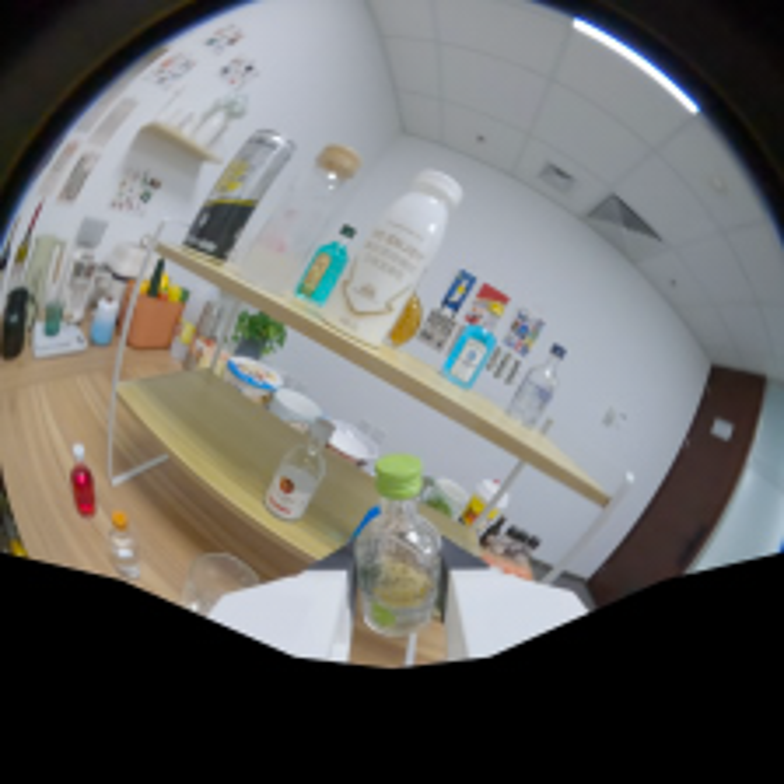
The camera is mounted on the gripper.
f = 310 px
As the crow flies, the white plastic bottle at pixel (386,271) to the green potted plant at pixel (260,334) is 136.7 centimeters.
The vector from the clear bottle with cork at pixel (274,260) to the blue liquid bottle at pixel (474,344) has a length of 20.1 centimeters.
